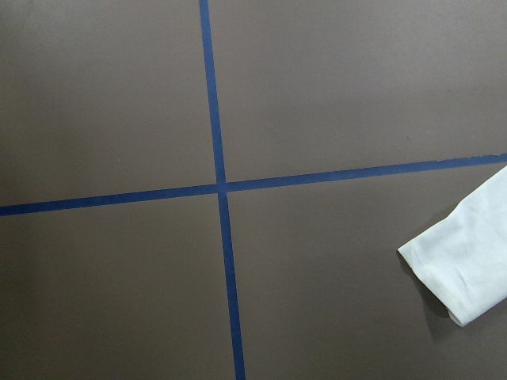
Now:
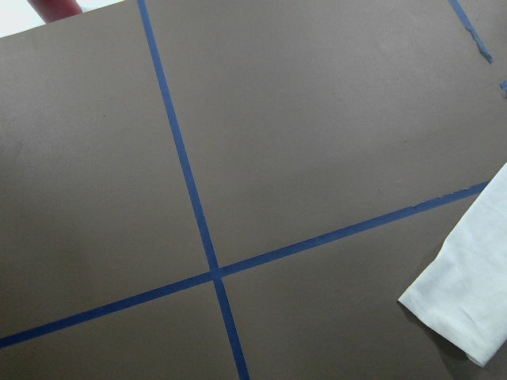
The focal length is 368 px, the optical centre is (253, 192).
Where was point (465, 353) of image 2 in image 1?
[448, 311]
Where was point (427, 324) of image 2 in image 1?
[419, 278]
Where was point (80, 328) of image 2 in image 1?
[76, 212]
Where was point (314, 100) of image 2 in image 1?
[364, 23]
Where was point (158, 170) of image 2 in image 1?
[179, 65]
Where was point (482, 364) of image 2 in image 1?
[462, 324]
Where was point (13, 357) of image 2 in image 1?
[5, 227]
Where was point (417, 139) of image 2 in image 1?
[463, 91]
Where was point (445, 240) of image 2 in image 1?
[461, 202]
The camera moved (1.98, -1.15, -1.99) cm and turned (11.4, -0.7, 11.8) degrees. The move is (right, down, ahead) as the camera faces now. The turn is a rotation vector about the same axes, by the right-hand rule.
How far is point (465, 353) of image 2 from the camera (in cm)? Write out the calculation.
In image 1: (448, 311)
Lens distortion: small
Corrected for the turn = (448, 311) rotated by (-11.4, 0.7, -11.8) degrees = (499, 351)
Disparity in x = 499 - 465 = 34 px
Pixels from centre = 499 - 253 = 246 px
Depth = (focal length * move right - pixels from centre * move ahead) / disparity = (368 * 1.98 - 246 * (-1.99)) / 34 = (728.64 - (-489.54)) / 34 = 1218.18 / 34 = 35.8 cm
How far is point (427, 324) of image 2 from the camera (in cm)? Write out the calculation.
In image 1: (419, 278)
Lens distortion: small
Corrected for the turn = (419, 278) rotated by (-11.4, 0.7, -11.8) degrees = (457, 320)
Disparity in x = 457 - 427 = 30 px
Pixels from centre = 457 - 253 = 204 px
Depth = (focal length * move right - pixels from centre * move ahead) / disparity = (368 * 1.98 - 204 * (-1.99)) / 30 = (728.64 - (-405.96)) / 30 = 1134.6 / 30 = 37.8 cm
